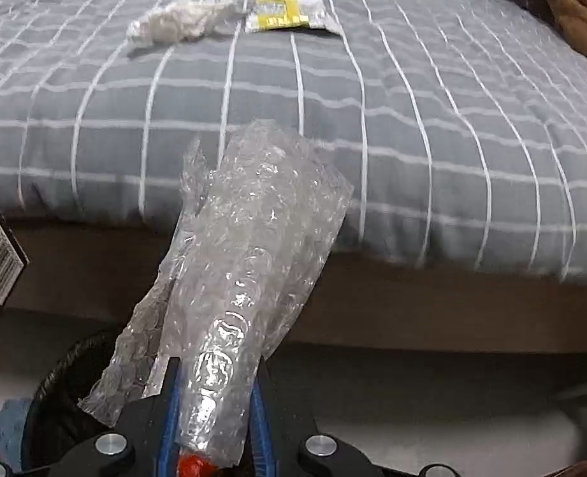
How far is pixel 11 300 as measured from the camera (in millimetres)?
385

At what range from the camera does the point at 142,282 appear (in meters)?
0.342

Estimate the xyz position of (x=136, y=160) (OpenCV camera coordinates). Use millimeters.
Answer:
(-97, -51, 229)

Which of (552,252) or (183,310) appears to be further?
(552,252)

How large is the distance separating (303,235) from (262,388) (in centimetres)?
6.1

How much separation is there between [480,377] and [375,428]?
25.1 centimetres

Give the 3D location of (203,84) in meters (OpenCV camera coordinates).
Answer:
(-0.056, -0.105, 0.246)

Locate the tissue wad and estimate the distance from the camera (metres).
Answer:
(178,22), 0.273 metres

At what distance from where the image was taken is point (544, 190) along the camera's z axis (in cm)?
26.3

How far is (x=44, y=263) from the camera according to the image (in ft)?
1.041

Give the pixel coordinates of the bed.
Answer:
(274, 114)

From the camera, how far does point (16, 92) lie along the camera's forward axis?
0.773 feet

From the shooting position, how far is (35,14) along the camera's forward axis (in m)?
0.352

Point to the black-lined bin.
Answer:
(70,375)

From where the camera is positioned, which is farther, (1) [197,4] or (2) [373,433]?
(2) [373,433]

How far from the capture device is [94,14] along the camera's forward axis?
355 mm

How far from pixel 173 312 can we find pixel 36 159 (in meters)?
0.193

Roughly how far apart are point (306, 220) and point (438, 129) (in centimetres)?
17.7

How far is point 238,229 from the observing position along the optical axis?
13.1cm

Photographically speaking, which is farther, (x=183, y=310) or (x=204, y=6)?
(x=204, y=6)
